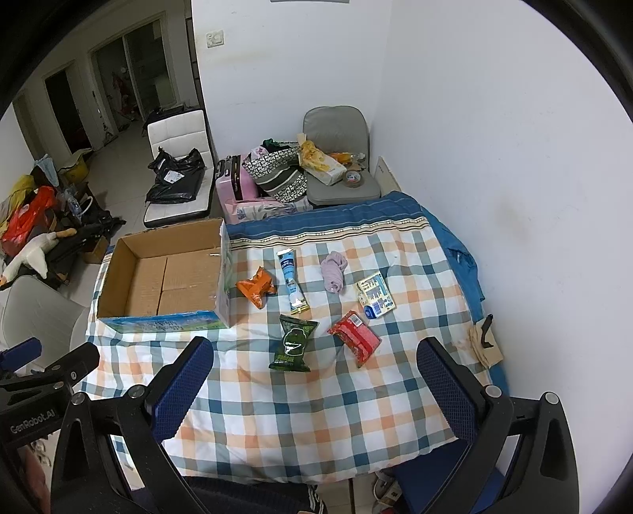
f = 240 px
**Getting the orange packet located at column 256, row 292 to the yellow-white carton located at column 376, row 295 means moving it which way on screen, right or left? Return JSON.**
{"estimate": "right"}

**Relative to the orange packet located at column 256, row 292, how far left/right, up/down and forward/back is the dark green packet located at column 294, row 344, using the camera's directions? I need it in meters. Use signs: + is left and up and forward. Return JSON.**
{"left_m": -0.090, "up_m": -0.099, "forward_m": -0.066}

**Relative to the orange packet located at column 256, row 292, tell me if the red packet located at column 355, row 336 is right or left in the image. Return JSON.**
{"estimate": "right"}

**Would the robot find the yellow-white carton located at column 376, row 295 narrow enough for its fingers, which open to 0.2m? Return JSON.**
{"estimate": true}

